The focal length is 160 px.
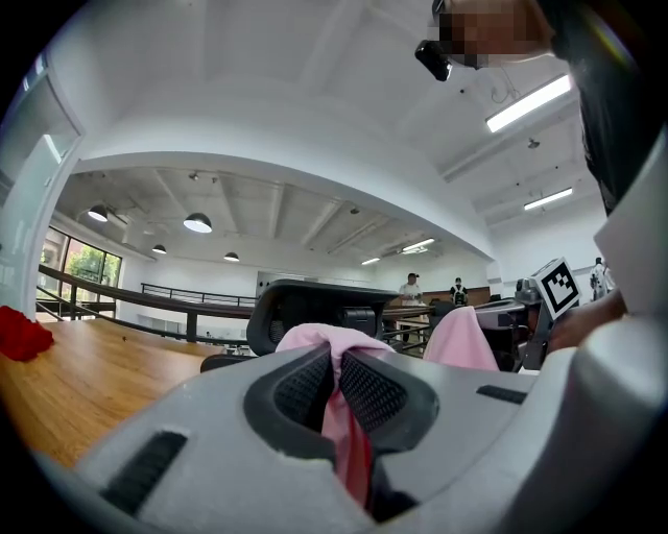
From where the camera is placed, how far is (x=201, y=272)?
5.417 meters

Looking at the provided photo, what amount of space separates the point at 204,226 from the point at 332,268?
575.5 centimetres

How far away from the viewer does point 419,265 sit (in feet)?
20.962

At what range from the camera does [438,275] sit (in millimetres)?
5681

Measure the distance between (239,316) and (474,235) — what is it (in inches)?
180.38

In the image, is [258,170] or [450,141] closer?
[258,170]

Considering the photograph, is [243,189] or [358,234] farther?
[358,234]

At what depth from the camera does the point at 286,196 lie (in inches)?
168.61

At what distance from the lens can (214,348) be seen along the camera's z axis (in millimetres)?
800

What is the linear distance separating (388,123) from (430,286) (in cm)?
585.4

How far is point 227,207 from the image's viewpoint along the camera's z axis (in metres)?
4.163

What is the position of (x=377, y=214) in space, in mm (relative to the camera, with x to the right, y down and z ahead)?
(1343, -1663, 4797)

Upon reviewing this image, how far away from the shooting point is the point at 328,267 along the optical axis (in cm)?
755.9

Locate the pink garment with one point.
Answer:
(324, 339)

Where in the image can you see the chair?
[304, 304]

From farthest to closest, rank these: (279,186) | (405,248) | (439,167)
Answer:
(405,248) > (279,186) > (439,167)

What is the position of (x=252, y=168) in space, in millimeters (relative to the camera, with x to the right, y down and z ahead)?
(-775, -916, 1232)

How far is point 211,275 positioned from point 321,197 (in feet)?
18.078

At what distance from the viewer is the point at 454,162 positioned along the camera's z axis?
97.23 inches
